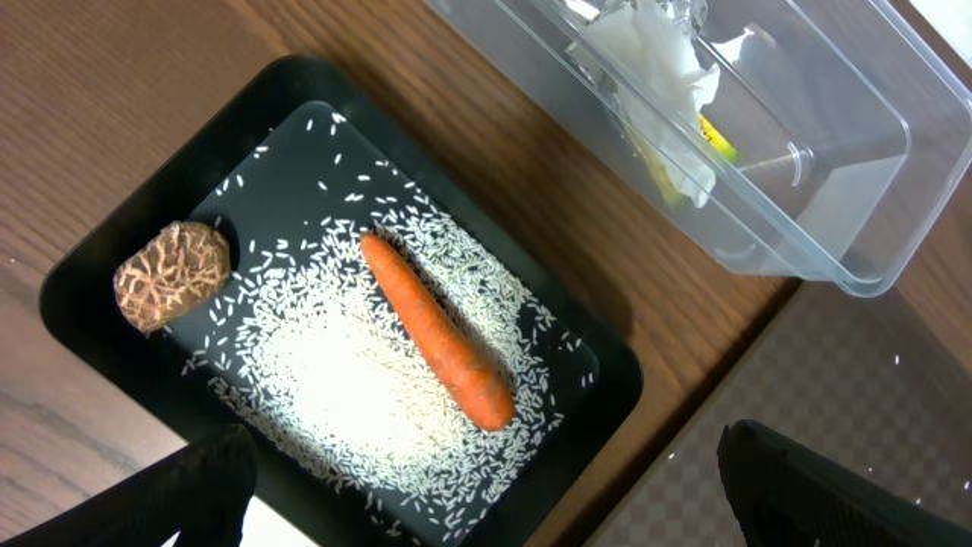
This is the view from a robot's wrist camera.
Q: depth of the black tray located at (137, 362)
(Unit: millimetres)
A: 265
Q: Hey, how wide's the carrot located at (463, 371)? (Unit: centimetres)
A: 2.3
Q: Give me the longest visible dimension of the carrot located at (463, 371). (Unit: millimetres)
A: 135
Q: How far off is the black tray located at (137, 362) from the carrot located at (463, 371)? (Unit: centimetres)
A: 17.7
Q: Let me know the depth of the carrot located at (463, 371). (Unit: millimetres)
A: 277
